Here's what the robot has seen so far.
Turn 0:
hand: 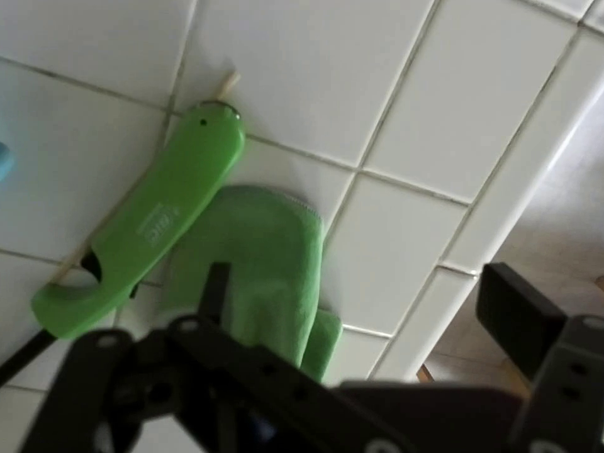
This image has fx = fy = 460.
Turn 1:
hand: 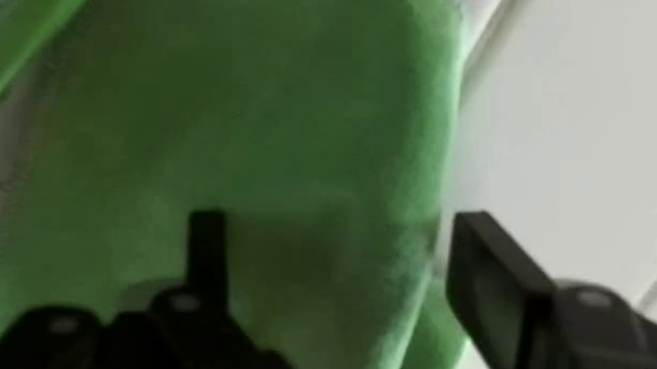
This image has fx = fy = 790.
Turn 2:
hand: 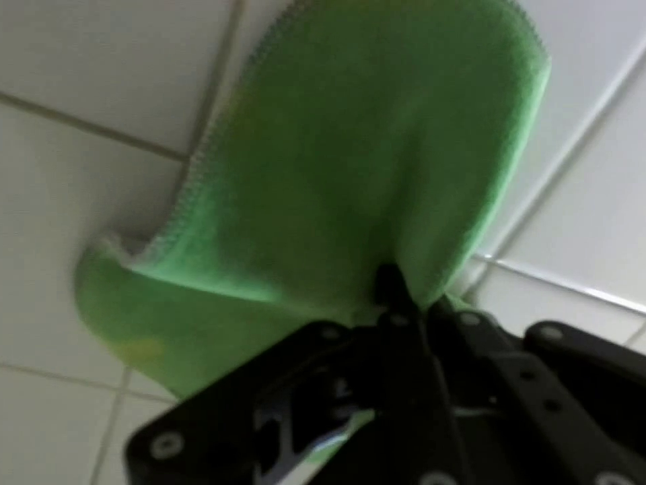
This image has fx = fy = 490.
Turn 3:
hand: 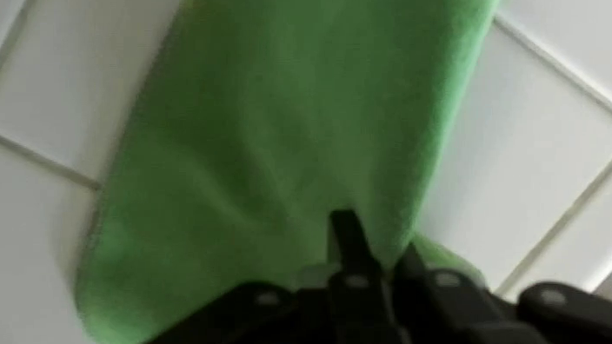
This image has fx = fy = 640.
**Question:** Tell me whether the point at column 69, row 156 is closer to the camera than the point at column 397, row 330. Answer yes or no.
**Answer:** no

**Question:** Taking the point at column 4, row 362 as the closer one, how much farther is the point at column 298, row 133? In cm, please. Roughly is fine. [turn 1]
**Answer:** Close to 5 centimeters.

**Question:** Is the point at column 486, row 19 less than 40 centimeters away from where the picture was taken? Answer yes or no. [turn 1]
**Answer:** yes

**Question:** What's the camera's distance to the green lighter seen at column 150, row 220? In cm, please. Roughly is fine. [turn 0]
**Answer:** Roughly 25 centimeters from the viewpoint.

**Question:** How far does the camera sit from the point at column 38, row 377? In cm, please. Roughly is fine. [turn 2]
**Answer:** The point at column 38, row 377 sits about 20 centimeters away.

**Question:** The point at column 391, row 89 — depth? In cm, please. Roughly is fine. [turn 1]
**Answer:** Somewhere near 15 centimeters.

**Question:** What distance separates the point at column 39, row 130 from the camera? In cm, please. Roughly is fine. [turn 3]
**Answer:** Its depth is about 19 centimeters.

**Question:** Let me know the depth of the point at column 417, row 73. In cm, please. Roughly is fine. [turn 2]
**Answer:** I'd estimate 14 centimeters.

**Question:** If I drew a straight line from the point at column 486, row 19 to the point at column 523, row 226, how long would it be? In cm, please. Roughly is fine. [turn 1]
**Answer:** roughly 6 centimeters

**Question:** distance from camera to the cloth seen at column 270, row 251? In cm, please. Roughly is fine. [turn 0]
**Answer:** That's 26 centimeters.

